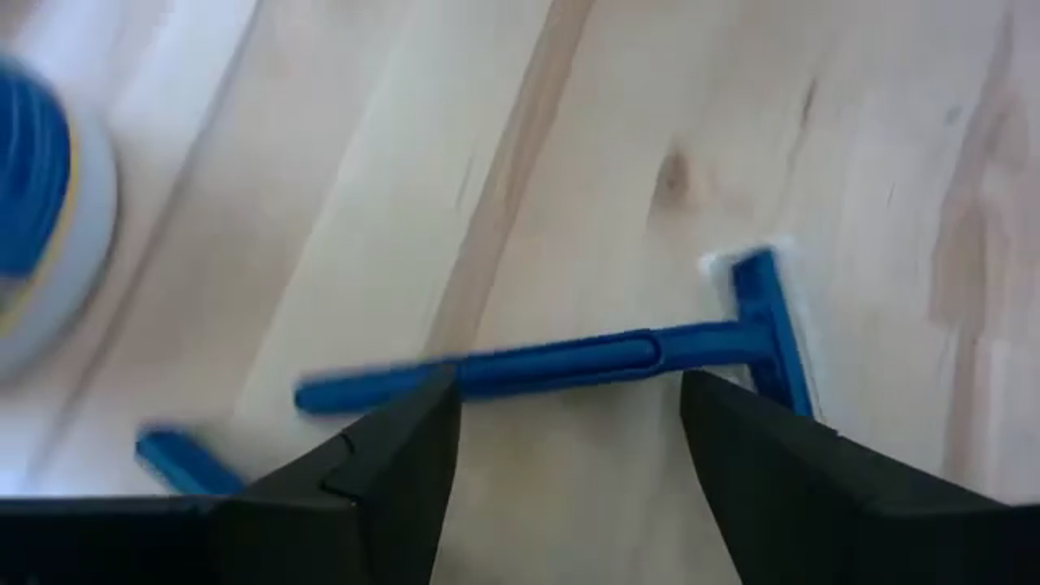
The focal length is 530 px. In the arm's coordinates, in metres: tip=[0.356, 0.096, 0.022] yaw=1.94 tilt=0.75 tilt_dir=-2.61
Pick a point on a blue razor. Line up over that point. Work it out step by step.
Blue razor: pixel (567, 358)
Going straight down, the gripper lands at: (574, 392)
Error right in the picture ~ -0.002 m
Error up in the picture ~ 0.007 m
Picture right, in the arm's axes = (cos(yaw), sin(yaw)) = (cos(1.94), sin(1.94)) = (-0.361, 0.933)
Picture up, in the arm's axes = (-sin(yaw), cos(yaw)) = (-0.933, -0.361)
Move = error right * picture right + error up * picture up = -0.002 * (-0.361, 0.933) + 0.007 * (-0.933, -0.361) = (-0.006, -0.004) m
Goal = tip + move = (0.356, 0.096) + (-0.006, -0.004) = (0.350, 0.092) m
Distance to move = sqrt((-0.006)**2 + (-0.004)**2) = 0.007 m
Lined up already (within 0.02 m)? 0.007 < 0.02, so yes
